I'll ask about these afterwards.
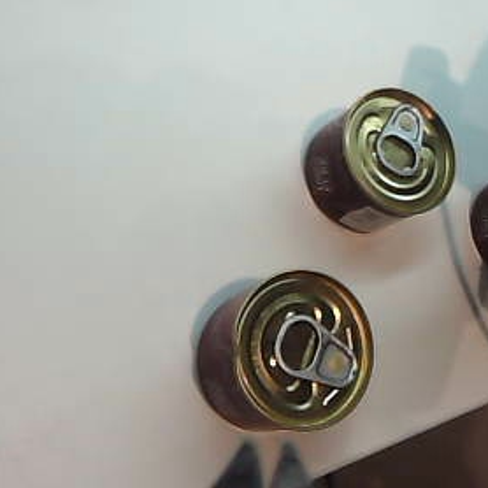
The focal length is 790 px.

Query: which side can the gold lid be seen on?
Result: right
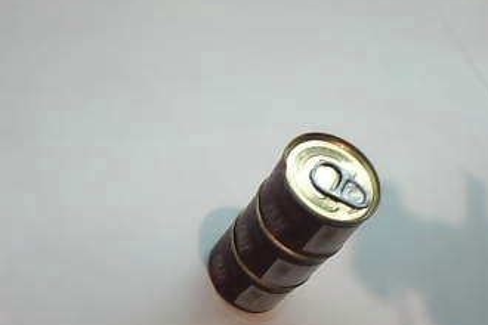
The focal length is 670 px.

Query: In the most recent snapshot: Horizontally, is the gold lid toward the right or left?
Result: right
